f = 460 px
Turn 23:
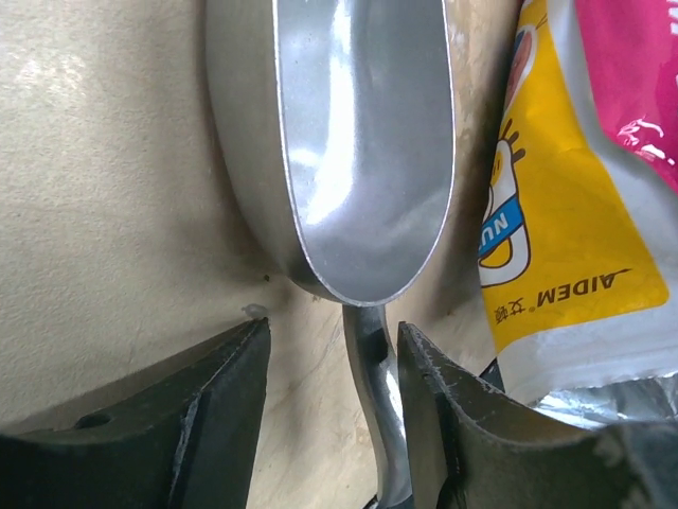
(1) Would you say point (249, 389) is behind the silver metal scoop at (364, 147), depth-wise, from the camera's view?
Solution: nope
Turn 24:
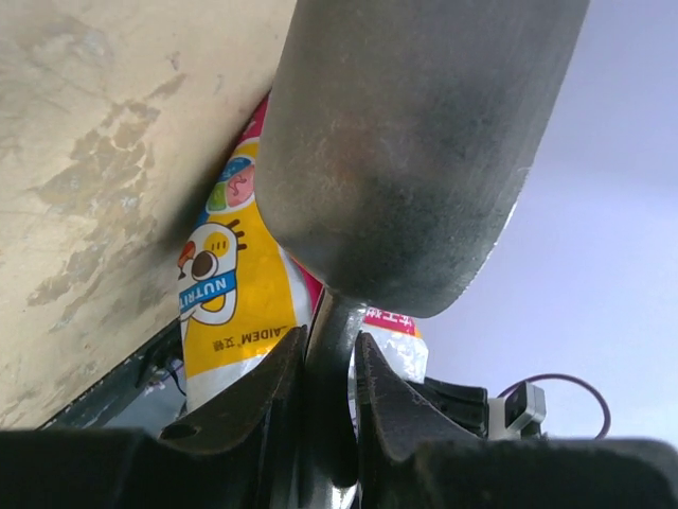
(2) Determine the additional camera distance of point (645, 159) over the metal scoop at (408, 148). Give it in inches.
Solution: 25.9 in
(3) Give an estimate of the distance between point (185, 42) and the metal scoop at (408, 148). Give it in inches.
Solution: 9.5 in
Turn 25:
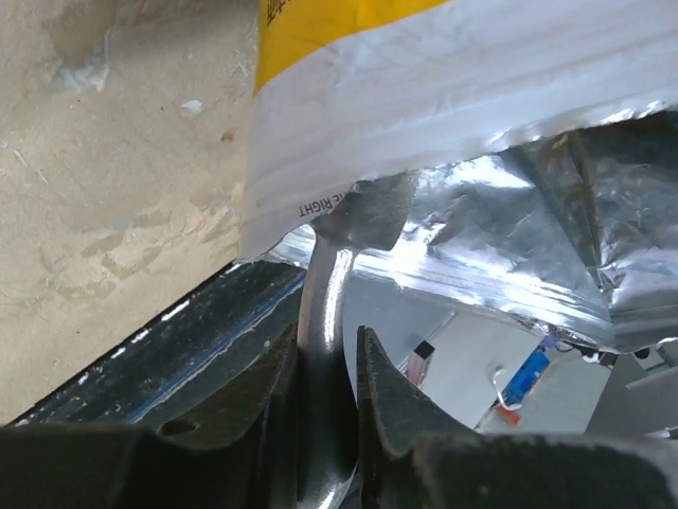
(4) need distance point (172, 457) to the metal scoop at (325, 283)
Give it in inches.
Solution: 2.9 in
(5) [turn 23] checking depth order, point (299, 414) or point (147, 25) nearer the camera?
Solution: point (147, 25)
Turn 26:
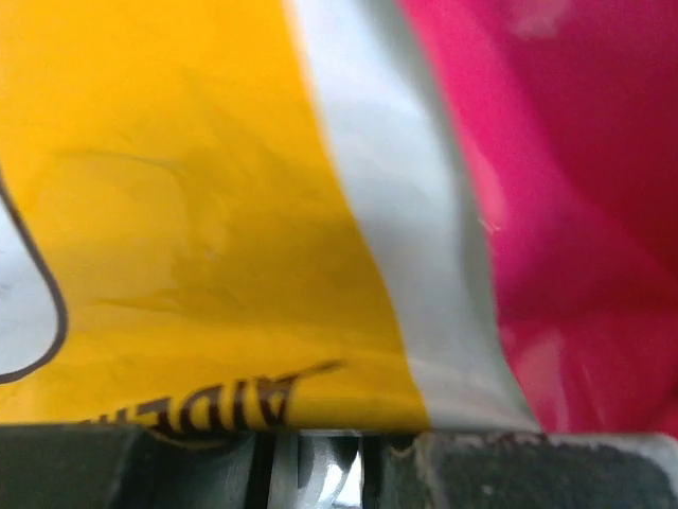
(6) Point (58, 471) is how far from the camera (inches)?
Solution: 1.2 in
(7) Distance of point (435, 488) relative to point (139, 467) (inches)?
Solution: 0.8 in
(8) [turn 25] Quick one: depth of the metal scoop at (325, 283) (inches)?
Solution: 4.4 in
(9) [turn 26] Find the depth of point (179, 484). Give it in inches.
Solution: 1.4 in
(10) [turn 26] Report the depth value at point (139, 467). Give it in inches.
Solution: 1.3 in
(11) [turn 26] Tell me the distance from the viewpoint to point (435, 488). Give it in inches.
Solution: 1.2 in
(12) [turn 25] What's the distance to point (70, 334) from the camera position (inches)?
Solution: 8.7 in
